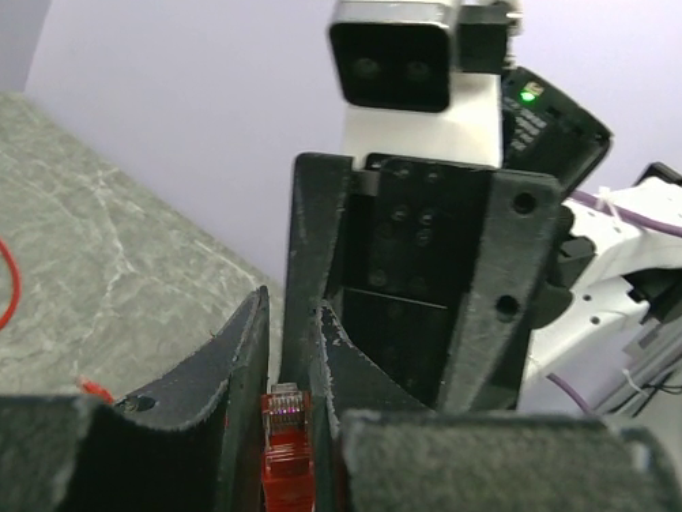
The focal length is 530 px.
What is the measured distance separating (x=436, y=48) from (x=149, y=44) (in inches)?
27.88

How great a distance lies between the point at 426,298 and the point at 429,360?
22 mm

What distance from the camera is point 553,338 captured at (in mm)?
474

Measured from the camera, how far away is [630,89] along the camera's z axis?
2.052ft

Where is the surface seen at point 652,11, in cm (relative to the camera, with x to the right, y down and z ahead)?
(34.4, -27.0, 59.4)

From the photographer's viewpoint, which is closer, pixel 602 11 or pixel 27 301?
pixel 27 301

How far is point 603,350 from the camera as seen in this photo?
739 mm

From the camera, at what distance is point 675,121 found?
624 mm

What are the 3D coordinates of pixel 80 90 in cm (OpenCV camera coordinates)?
(-40.9, -26.1, 80.9)

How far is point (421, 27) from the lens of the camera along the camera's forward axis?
164 millimetres

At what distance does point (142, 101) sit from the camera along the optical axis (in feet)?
2.585

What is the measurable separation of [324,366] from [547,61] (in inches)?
25.39

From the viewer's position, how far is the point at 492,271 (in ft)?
0.550

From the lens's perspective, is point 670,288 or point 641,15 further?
point 641,15

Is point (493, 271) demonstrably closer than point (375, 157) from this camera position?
Yes

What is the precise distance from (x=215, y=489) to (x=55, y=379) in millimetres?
468

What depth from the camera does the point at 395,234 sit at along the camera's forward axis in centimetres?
19.2
